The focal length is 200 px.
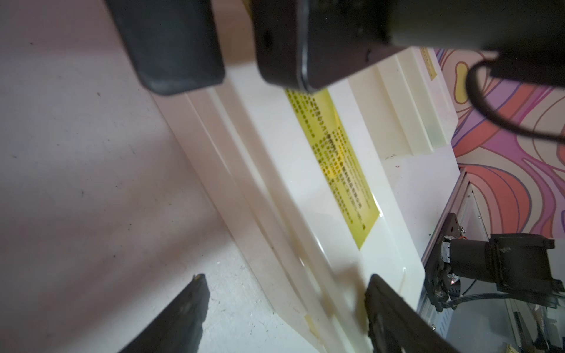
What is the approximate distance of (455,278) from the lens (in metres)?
0.364

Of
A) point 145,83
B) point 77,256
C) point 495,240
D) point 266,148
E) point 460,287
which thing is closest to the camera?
point 145,83

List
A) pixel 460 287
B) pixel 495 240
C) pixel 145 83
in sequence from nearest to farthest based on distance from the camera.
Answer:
pixel 145 83 < pixel 495 240 < pixel 460 287

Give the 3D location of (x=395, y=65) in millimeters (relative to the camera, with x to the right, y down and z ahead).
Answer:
(117, -105, 206)

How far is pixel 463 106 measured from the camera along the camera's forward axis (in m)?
0.505

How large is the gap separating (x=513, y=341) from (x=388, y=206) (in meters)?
0.857

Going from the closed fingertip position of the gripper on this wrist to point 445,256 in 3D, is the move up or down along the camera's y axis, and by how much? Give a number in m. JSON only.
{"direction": "down", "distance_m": 0.089}

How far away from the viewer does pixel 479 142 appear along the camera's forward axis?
50.9cm

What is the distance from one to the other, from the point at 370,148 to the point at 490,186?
650 millimetres

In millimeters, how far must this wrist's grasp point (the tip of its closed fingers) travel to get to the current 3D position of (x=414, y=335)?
53

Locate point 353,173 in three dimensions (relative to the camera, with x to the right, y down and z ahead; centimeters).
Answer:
(3.7, 0.0, 10.4)

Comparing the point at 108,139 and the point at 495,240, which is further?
the point at 495,240

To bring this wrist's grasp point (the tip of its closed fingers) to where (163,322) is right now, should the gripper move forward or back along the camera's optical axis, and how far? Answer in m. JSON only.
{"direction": "back", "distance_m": 0.029}

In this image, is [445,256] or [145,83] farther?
[445,256]

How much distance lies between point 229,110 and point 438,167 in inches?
19.80

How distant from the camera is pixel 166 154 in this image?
139 millimetres

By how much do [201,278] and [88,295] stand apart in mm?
74

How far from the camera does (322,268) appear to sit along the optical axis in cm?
8.5

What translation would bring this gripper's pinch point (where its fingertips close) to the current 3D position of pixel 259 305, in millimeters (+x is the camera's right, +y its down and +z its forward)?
(-20, 52, 67)

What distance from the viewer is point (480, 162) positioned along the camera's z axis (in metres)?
0.524

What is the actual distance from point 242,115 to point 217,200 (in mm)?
84

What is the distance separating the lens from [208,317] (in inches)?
5.50

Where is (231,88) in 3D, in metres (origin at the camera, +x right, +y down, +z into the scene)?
(-0.019, -0.028, 0.071)

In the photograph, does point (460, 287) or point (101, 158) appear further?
point (460, 287)

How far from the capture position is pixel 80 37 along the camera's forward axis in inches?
4.77

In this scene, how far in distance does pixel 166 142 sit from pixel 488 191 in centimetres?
75.4

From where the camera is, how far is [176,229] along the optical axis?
0.136 meters
